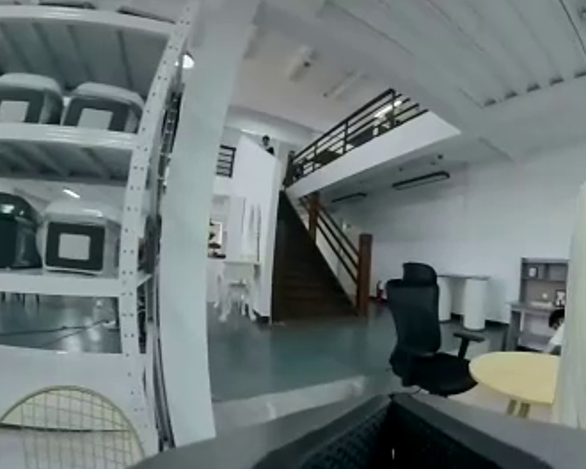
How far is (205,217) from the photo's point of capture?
1.326 metres

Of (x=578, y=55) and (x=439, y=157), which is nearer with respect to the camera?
(x=578, y=55)

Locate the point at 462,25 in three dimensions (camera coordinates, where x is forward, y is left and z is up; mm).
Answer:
(1429, -1077, 1575)

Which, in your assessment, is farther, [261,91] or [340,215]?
[261,91]

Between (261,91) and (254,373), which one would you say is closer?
(254,373)

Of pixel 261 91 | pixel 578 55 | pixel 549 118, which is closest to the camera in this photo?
pixel 578 55

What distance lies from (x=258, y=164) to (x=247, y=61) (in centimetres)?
468.4

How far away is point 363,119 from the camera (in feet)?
15.726

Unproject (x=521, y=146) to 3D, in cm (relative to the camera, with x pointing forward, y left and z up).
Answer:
(265.1, -291.6, 129.5)

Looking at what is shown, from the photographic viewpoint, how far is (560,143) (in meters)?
2.211

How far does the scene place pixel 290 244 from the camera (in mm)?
5402

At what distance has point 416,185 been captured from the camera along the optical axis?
14.031 feet

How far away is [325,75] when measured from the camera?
7141 mm

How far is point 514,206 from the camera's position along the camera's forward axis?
2.808 metres

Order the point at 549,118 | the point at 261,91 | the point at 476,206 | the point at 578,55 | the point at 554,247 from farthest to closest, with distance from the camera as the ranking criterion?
1. the point at 261,91
2. the point at 476,206
3. the point at 554,247
4. the point at 549,118
5. the point at 578,55

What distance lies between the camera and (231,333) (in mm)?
2857

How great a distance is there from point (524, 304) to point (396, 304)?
2.224 metres

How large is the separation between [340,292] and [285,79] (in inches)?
256.47

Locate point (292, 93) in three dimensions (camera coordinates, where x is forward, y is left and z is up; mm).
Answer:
(7739, 201, 4148)

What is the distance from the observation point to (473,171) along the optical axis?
350.9 centimetres

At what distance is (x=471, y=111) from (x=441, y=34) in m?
0.967

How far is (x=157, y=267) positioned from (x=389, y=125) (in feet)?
12.738

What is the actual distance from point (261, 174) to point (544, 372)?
3.969 metres
